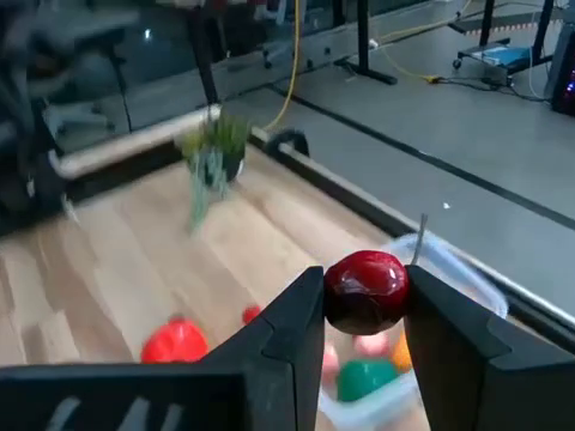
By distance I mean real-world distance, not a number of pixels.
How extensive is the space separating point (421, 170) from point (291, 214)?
170.9cm

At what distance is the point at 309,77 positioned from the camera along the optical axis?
11.273 feet

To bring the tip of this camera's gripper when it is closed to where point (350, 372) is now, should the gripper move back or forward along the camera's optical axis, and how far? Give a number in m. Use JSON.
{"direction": "forward", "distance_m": 0.215}

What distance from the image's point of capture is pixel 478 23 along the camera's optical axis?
3.631 meters

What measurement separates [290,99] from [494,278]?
2867 mm

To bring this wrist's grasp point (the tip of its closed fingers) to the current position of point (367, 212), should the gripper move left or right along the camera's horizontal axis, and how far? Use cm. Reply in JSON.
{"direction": "right", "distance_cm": 8.8}

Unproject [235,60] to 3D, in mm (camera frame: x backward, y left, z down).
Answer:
(-3579, 460, -1403)

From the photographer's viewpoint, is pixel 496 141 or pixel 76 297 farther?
pixel 496 141

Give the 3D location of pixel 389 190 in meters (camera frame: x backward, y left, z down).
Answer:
(-1.986, -0.538, -0.129)

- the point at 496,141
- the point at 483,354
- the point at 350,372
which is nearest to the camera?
the point at 483,354

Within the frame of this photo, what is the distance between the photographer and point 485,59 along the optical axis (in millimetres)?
2781

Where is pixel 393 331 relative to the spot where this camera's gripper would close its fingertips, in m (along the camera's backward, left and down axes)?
(-0.254, -0.078, 0.092)

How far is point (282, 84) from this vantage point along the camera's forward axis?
3.368 m

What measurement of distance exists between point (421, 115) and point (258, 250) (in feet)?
7.894

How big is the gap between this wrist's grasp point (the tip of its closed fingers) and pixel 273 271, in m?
0.382

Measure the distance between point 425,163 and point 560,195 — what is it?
27.30 inches

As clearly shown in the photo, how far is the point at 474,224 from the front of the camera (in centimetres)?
169.7

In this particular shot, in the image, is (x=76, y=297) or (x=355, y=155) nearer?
(x=76, y=297)

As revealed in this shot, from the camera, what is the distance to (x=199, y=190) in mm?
611

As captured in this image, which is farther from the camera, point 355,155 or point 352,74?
point 352,74

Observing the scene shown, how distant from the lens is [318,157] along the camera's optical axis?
92.45 inches

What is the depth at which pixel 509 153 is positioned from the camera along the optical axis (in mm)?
2087

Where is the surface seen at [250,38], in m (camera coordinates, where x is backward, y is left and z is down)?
(-3.689, 0.332, -1.656)

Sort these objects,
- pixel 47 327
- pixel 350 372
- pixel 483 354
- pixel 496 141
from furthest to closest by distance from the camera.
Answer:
1. pixel 496 141
2. pixel 47 327
3. pixel 350 372
4. pixel 483 354

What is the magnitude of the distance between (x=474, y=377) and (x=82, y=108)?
11.976 feet

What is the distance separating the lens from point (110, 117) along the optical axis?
317.5 cm

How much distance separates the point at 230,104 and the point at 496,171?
2.074m
